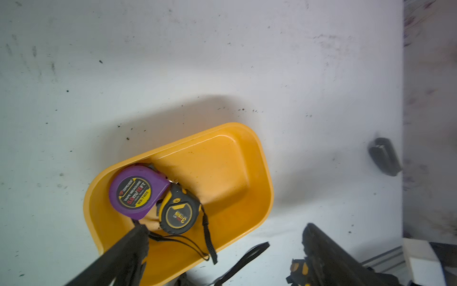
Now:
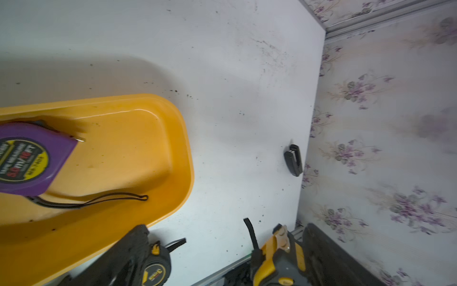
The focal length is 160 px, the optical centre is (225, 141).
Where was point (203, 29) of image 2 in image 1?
[259, 47]
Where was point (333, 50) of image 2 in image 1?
[420, 8]
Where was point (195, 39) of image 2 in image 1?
[253, 59]
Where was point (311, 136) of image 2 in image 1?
[406, 122]
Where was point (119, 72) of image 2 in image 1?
[200, 106]
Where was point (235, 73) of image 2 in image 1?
[295, 77]
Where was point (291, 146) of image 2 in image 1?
[378, 140]
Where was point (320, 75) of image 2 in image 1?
[406, 45]
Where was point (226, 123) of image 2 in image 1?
[293, 129]
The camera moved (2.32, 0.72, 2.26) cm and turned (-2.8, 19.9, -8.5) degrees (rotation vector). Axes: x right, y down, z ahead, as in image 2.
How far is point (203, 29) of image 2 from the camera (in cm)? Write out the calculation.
Match in image 1: (259, 47)
Lens distortion: small, but non-square pixels can throw off triangulation
Estimated depth ≈ 29.8 cm
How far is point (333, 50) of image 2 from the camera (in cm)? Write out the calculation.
Match in image 1: (420, 8)
Lens distortion: small, but non-square pixels can throw off triangulation
Estimated depth ≈ 62.8 cm
